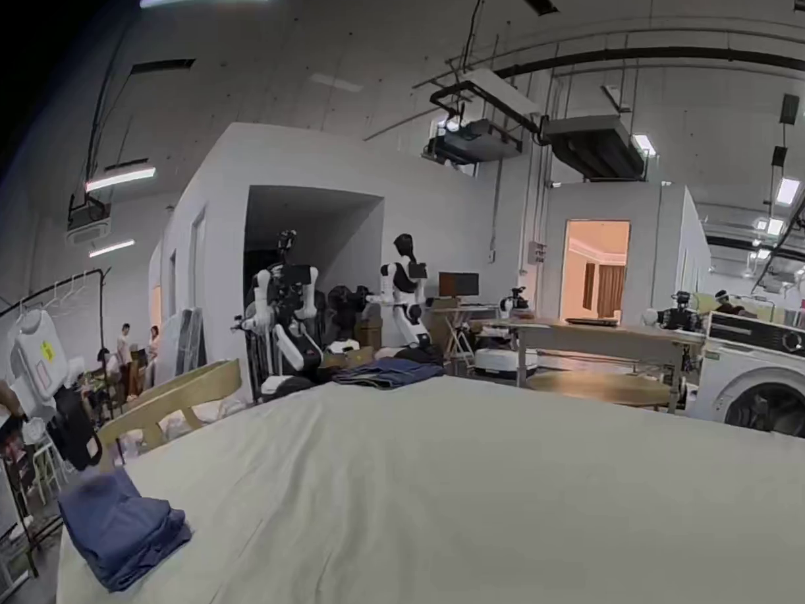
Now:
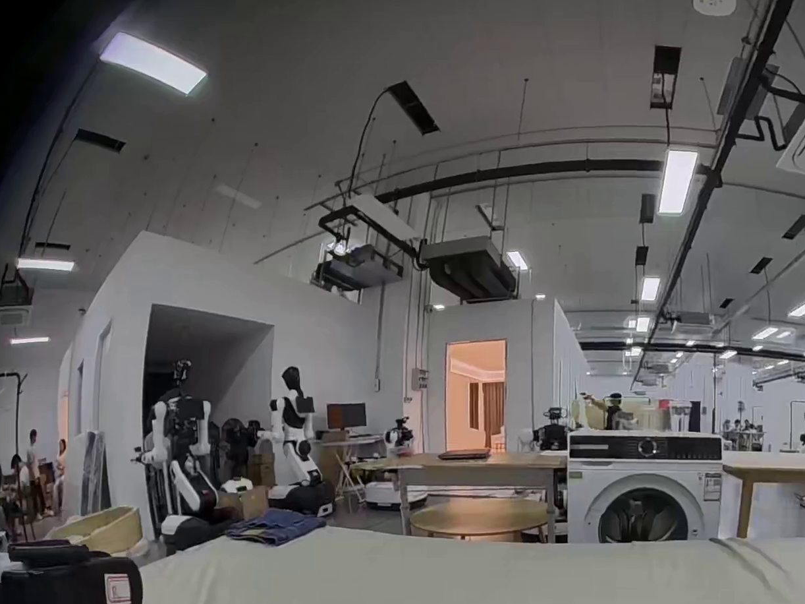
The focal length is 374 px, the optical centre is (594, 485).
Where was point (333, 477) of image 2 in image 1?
[442, 342]
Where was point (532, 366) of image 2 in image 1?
[655, 252]
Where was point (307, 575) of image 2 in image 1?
[424, 415]
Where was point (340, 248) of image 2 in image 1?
[454, 124]
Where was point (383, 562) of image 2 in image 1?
[508, 409]
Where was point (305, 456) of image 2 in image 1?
[415, 320]
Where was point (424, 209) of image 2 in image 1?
[545, 86]
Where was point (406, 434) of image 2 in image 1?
[521, 304]
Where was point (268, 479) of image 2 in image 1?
[375, 342]
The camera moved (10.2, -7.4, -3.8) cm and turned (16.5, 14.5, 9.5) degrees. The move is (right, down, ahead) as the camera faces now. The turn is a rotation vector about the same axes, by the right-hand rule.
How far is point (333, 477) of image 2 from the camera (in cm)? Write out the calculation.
Match in image 1: (442, 342)
Lens distortion: too large to triangulate
Estimated depth ≈ 401.1 cm
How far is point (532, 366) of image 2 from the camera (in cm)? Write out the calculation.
Match in image 1: (655, 252)
Lens distortion: too large to triangulate
Estimated depth ≈ 624.5 cm
